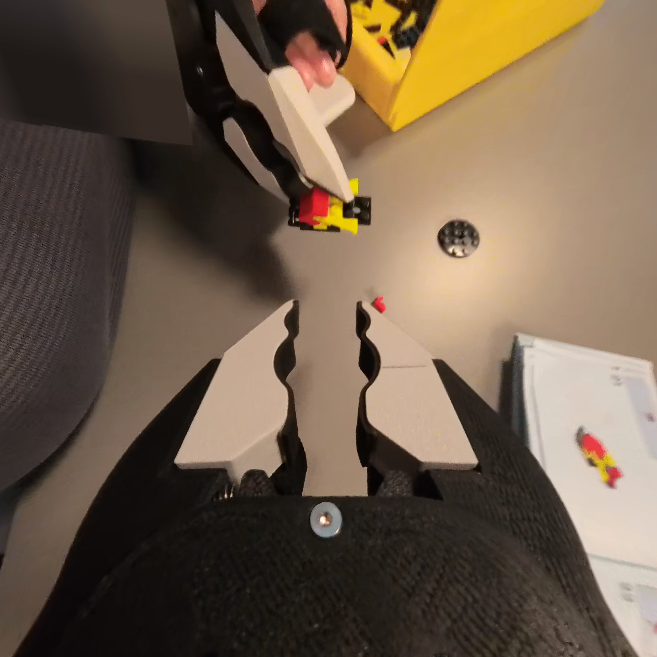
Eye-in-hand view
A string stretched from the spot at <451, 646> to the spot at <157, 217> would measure 27.2 cm.
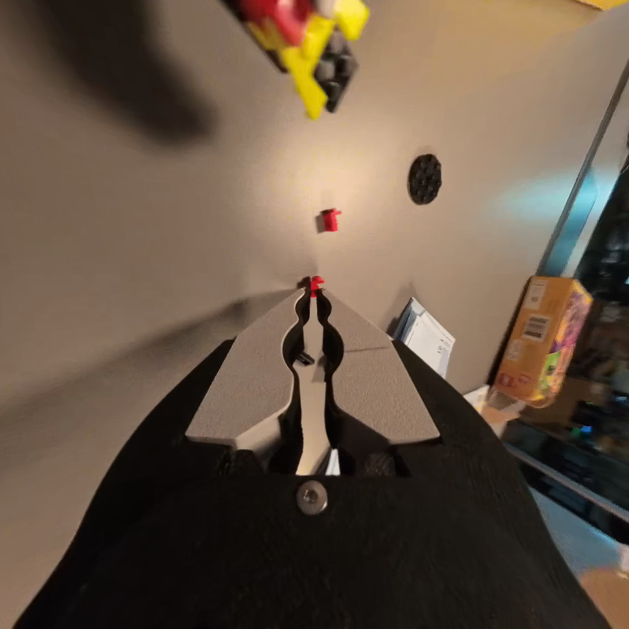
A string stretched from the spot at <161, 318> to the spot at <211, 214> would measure 5.2 cm.
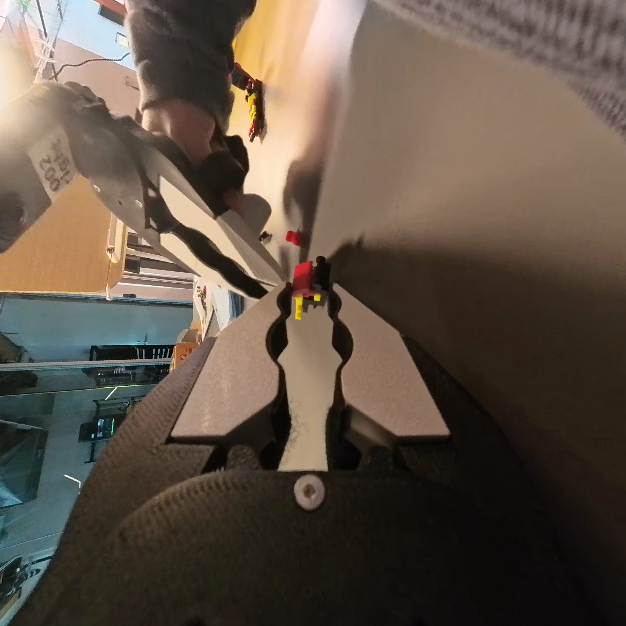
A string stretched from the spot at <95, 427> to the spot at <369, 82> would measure 666.3 cm.
